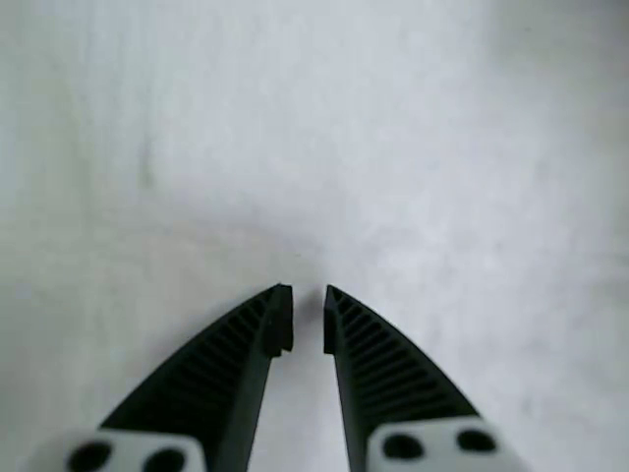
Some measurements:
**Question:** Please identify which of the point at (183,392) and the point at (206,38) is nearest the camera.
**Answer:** point at (183,392)

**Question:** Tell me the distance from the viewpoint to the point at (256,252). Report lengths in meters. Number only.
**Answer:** 0.162

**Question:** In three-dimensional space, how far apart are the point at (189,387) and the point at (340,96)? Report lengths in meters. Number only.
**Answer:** 0.109

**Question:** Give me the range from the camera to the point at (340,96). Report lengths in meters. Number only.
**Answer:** 0.161

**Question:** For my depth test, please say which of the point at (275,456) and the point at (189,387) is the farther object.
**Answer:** point at (275,456)

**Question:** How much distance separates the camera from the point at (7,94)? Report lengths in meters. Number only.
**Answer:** 0.145

